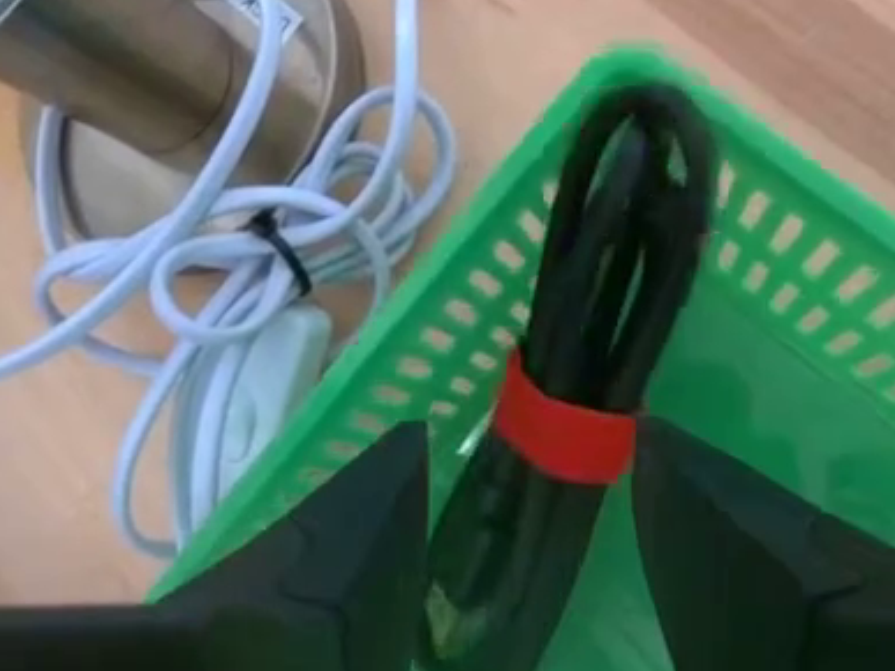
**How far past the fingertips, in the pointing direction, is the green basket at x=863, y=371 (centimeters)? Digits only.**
3.8

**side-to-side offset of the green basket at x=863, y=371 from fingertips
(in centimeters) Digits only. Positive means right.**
6.7

